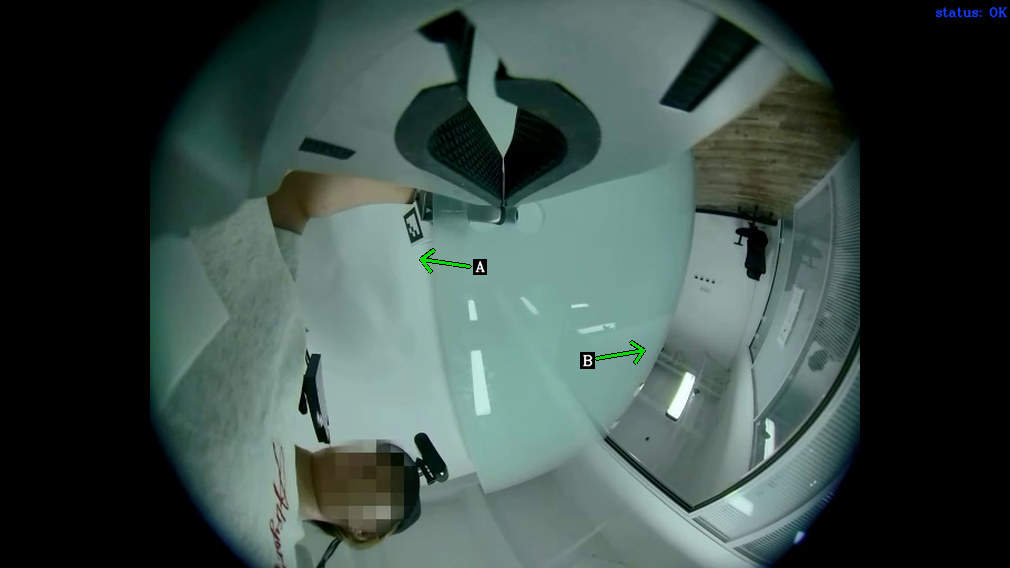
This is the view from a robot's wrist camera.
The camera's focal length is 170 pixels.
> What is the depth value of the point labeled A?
0.363 metres
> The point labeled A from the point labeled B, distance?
0.953 metres
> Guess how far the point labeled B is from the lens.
0.628 metres
